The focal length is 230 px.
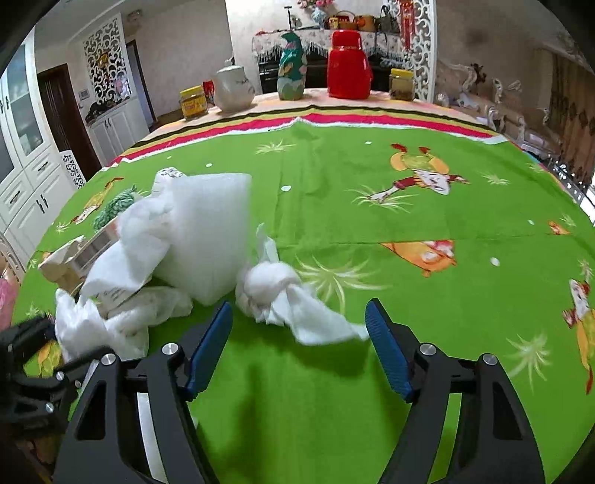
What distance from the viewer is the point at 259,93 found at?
6.873 feet

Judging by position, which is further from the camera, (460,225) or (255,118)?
(255,118)

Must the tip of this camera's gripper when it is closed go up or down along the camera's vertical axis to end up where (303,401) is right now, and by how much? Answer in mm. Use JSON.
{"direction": "down", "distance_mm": 55}

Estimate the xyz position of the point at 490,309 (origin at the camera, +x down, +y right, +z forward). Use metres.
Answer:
(0.051, 0.154, 0.131)

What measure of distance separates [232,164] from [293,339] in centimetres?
27.3

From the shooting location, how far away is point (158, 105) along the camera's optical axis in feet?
9.631

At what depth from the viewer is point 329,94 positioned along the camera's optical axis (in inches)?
23.81

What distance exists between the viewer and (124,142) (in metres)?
2.232

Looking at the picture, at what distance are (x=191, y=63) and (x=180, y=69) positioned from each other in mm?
227

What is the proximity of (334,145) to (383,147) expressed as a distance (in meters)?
0.079

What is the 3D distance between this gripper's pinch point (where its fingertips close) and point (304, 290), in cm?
1.1

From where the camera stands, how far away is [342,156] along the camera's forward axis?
1.001 ft

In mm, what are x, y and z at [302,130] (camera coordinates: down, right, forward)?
(-207, 5, 375)

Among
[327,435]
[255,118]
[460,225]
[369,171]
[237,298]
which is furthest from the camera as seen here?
[255,118]

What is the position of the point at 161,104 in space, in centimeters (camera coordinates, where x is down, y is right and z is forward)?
(-248.9, -243.0, 293.5)

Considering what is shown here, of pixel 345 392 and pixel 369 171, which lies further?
pixel 369 171

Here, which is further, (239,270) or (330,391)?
(239,270)

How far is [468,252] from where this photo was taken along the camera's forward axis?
17.2 centimetres

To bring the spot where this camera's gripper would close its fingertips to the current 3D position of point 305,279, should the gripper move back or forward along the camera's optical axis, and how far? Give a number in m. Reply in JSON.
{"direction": "forward", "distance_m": 0.043}

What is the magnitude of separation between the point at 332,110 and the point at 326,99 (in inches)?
5.37

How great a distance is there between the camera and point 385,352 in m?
0.086

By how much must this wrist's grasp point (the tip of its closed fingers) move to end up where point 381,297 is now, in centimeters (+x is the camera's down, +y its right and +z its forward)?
(0.1, 5.8, 2.7)

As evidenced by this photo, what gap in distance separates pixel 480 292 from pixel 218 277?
0.670ft

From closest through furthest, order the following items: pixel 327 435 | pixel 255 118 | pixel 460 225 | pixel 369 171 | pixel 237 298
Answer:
pixel 327 435 → pixel 237 298 → pixel 460 225 → pixel 369 171 → pixel 255 118

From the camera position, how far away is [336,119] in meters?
0.426

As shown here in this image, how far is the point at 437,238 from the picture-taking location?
0.614 feet

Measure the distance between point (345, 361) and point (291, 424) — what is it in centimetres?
5.2
